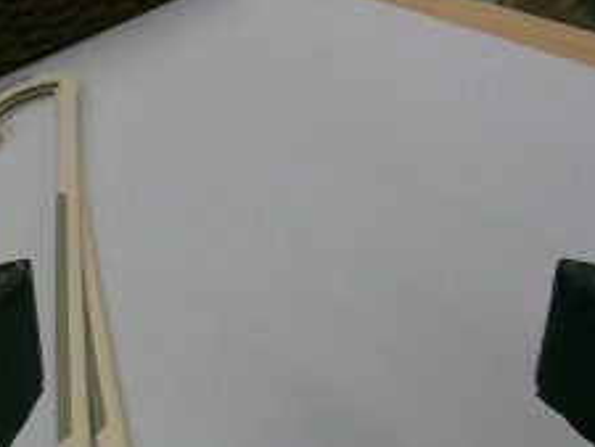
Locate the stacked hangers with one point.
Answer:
[64, 329]

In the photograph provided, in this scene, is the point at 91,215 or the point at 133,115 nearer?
the point at 91,215

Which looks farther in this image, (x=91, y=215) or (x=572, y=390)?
(x=91, y=215)

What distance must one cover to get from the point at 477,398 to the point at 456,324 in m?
0.036

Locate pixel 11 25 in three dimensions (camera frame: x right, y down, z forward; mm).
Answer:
(-205, -143, 399)

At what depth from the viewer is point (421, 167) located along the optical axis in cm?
33.7

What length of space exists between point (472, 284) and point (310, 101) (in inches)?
6.78

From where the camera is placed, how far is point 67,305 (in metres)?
0.255

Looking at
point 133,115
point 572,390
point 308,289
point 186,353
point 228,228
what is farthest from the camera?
point 133,115

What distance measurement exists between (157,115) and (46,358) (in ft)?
0.626

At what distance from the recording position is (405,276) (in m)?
0.279

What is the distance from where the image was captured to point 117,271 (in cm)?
27.7

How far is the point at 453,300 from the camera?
0.269 m

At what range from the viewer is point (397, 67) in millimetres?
418

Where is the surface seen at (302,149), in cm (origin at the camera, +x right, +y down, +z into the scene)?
(0.2, -4.4, 35.1)

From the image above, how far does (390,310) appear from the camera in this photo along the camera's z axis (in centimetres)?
26.4

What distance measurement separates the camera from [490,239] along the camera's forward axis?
0.974 feet
